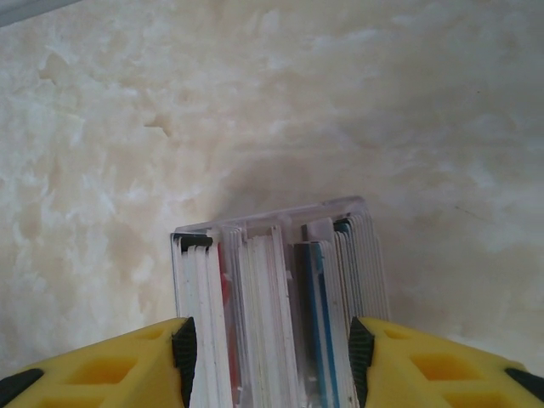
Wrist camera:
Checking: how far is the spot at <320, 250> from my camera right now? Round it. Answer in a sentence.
The spot at <320, 250> sits 12 centimetres from the camera.

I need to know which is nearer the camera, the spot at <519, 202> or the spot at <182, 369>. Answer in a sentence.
Checking the spot at <519, 202> against the spot at <182, 369>, the one with less depth is the spot at <182, 369>.

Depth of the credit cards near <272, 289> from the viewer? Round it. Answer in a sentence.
In this image, the depth of the credit cards near <272, 289> is roughly 12 centimetres.

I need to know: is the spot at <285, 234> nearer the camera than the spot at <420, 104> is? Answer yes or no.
yes

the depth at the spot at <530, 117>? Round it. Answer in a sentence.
From the viewpoint of this photo, the spot at <530, 117> is 14 centimetres away.

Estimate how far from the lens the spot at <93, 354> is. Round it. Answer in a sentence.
The scene depth at the spot at <93, 354> is 7 centimetres.

